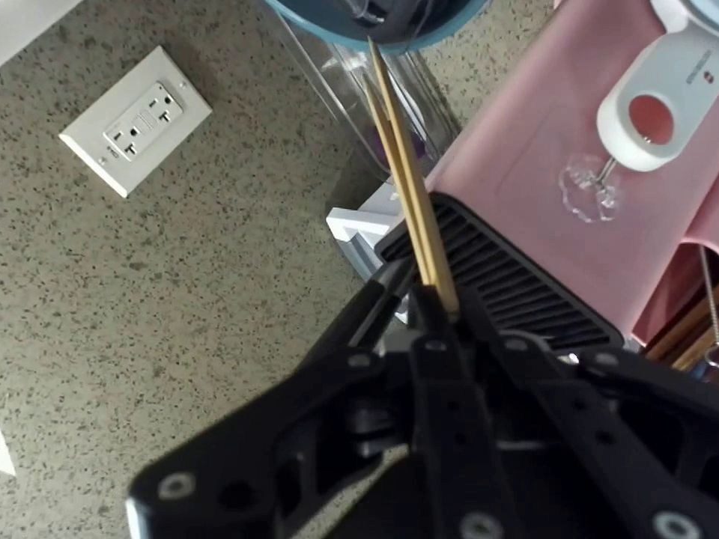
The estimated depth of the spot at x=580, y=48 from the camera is 22.3 centimeters.
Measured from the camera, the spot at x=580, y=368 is 12.2 centimeters away.
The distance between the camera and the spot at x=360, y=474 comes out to 12.1 centimeters.
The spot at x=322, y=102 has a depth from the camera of 57.9 centimeters.
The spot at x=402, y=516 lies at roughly 8.1 centimeters from the camera.
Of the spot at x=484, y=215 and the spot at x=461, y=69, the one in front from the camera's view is the spot at x=484, y=215.
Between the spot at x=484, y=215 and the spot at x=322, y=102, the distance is 41.2 centimeters.
